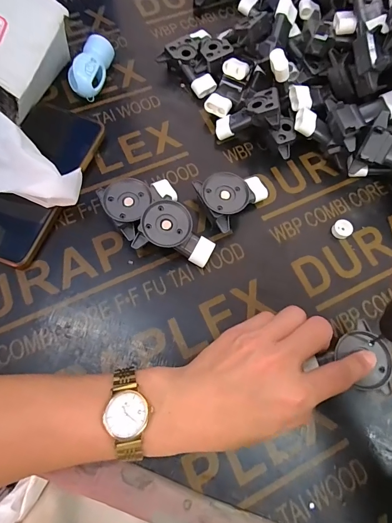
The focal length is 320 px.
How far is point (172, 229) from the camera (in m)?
0.268
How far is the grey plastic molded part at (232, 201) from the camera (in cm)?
30.1
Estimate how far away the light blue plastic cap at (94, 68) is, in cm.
34.7
